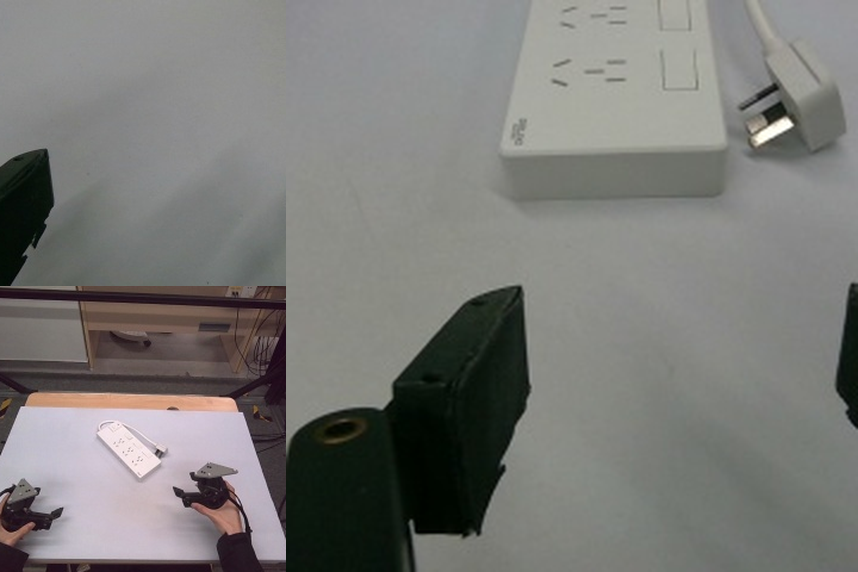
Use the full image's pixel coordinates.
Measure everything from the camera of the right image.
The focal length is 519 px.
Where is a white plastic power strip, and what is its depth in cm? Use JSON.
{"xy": [615, 96], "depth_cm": 20.8}
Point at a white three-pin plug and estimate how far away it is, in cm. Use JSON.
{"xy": [792, 96], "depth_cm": 19.7}
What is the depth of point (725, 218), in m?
0.204
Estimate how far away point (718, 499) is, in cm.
14.5
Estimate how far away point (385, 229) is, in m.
0.204
